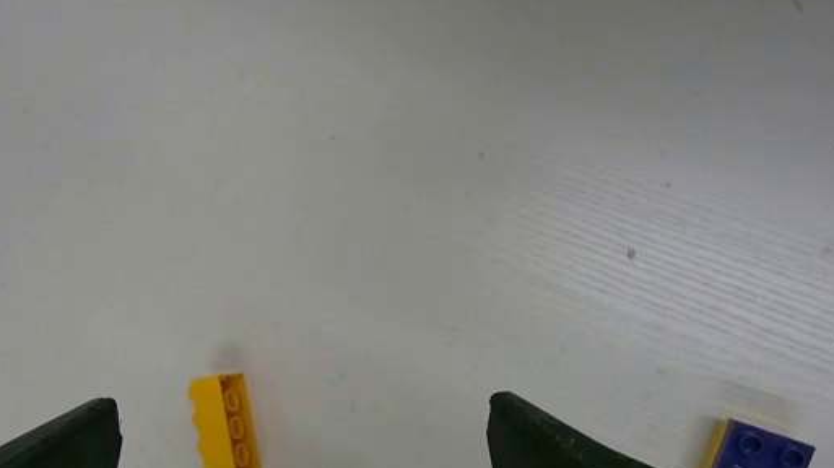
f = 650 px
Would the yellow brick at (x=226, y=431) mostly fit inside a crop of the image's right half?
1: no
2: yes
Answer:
1: no
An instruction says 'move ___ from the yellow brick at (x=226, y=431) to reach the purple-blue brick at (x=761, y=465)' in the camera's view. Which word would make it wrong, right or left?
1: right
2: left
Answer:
2: left
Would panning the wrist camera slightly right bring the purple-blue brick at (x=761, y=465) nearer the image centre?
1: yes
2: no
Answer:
1: yes
